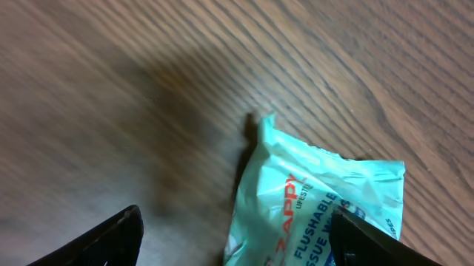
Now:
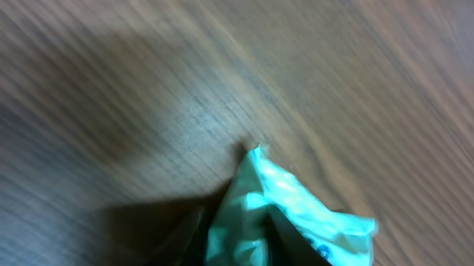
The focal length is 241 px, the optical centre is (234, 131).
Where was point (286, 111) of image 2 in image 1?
[336, 62]
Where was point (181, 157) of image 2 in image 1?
[245, 103]
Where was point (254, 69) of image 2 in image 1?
[304, 26]
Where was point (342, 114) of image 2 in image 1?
[395, 63]
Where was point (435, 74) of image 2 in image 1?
out of view
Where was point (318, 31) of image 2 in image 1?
out of view
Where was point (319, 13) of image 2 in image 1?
out of view
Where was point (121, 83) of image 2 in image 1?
[199, 45]
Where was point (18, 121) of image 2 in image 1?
[136, 77]
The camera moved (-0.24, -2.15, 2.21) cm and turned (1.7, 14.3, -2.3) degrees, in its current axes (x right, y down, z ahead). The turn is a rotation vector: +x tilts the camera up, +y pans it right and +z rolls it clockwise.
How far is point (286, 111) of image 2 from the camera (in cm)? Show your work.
In image 1: (336, 62)
Lens distortion: small
Without the rotation = (336, 62) rotated by (-1.7, -14.3, 2.3) degrees = (272, 77)
Parallax in y = 77 − 111 = -34 px
Pixels from centre = 77 − 131 = -54 px
Depth = (focal length × move down − pixels from centre × move ahead) / parallax = (241 × (-2.15) − (-54) × 2.21) / (-34) = (-518.15 − (-119.34)) / (-34) = -398.81 / (-34) = 11.7 cm
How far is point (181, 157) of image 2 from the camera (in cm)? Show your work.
In image 1: (245, 103)
Lens distortion: small
Without the rotation = (245, 103) rotated by (-1.7, -14.3, 2.3) degrees = (185, 109)
Parallax in y = 109 − 157 = -48 px
Pixels from centre = 109 − 131 = -22 px
Depth = (focal length × move down − pixels from centre × move ahead) / parallax = (241 × (-2.15) − (-22) × 2.21) / (-48) = (-518.15 − (-48.62)) / (-48) = -469.53 / (-48) = 9.8 cm
